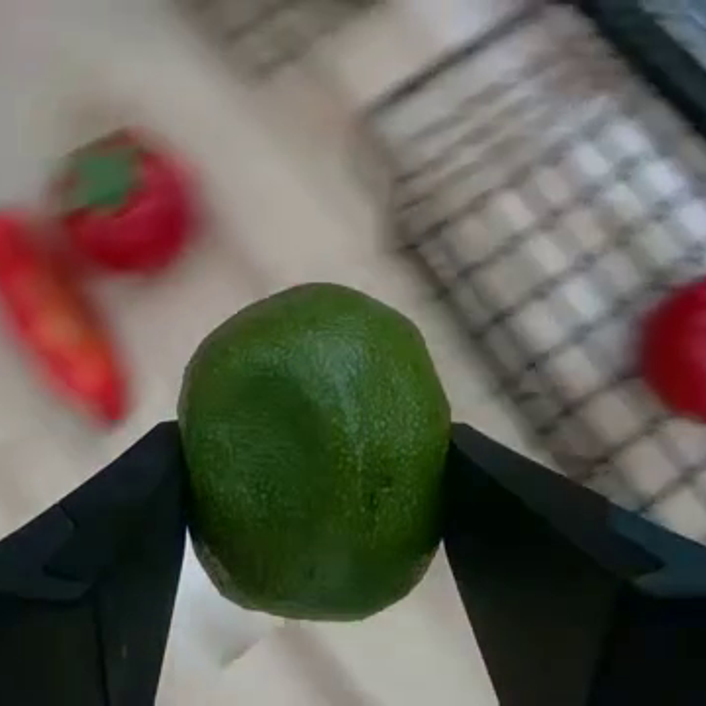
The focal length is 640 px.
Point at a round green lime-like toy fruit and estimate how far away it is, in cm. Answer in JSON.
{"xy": [314, 450], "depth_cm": 8.4}
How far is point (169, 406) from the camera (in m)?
0.322
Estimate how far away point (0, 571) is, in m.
0.060
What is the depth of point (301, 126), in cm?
34.8
